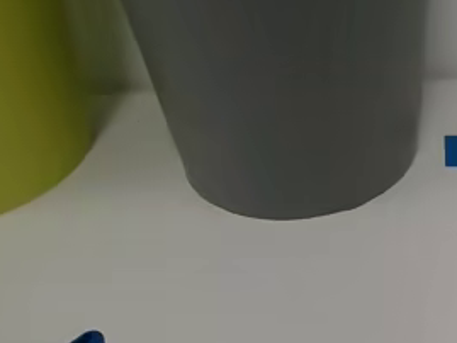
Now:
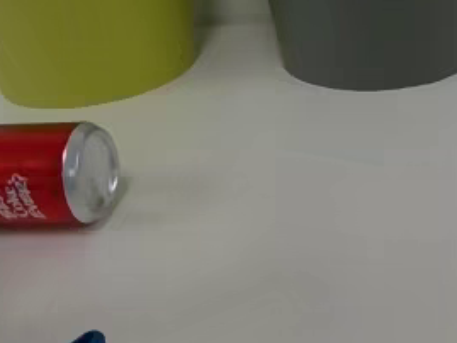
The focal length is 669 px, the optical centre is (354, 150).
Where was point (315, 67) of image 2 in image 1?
[218, 190]
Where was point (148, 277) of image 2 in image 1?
out of view
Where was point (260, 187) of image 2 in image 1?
out of view
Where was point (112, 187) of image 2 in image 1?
out of view
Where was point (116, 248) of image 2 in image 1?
out of view
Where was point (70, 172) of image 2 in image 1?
out of view
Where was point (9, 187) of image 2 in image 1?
out of view
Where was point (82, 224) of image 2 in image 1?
out of view
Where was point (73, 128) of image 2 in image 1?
out of view
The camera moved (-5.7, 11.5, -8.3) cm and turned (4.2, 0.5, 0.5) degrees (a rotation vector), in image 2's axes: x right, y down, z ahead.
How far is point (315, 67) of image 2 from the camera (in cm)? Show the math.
Match in image 1: (218, 190)
Lens distortion: small
Corrected for the turn = (218, 190) rotated by (-4.2, -0.5, -0.5) degrees = (211, 241)
Shift in y = 241 - 67 = 174 px
Pixels from centre = 241 - 150 = 91 px
Depth = (focal length * move down - pixels from centre * move ahead) / shift = (669 * 11.5 - 91 * (-8.3)) / 174 = (7693.5 - (-755.3)) / 174 = 8448.8 / 174 = 48.6 cm
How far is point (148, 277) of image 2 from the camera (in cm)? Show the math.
Match in image 1: out of view, so can't triangulate
Depth: about 31.1 cm
